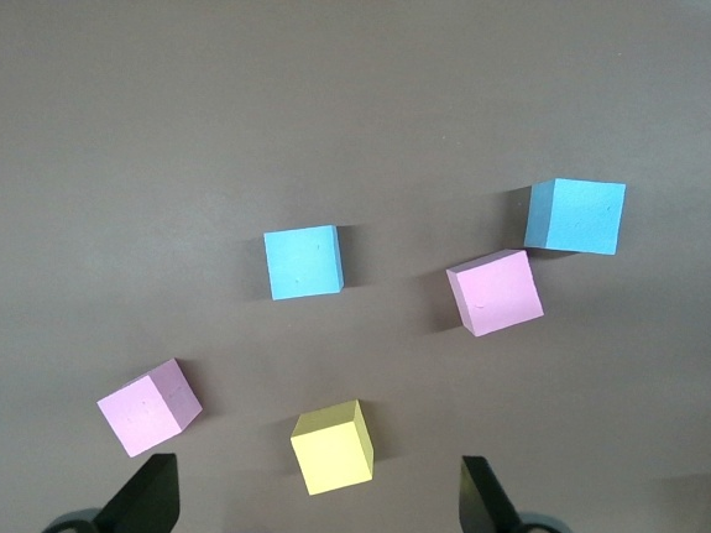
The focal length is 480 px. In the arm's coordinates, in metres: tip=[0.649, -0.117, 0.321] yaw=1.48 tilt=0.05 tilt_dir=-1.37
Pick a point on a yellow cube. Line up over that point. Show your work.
Yellow cube: pixel (332, 445)
Where the gripper would land: (353, 330)
Error right in the picture ≈ -0.020 m
Error up in the picture ≈ -0.097 m
Picture right, in the arm's axes = (cos(yaw), sin(yaw)) = (cos(1.48), sin(1.48)) = (0.091, 0.996)
Picture up, in the arm's axes = (-sin(yaw), cos(yaw)) = (-0.996, 0.091)
Move = error right × picture right + error up × picture up = -0.020 × (0.091, 0.996) + (-0.097) × (-0.996, 0.091) = (0.095, -0.029) m
New position = tip + move = (0.649, -0.117) + (0.095, -0.029) = (0.744, -0.146) m
Distance to move = √(0.095² + (-0.029)²) = 0.099 m
Lined up before moving (within 0.02 m)? 0.099 ≥ 0.02, so no
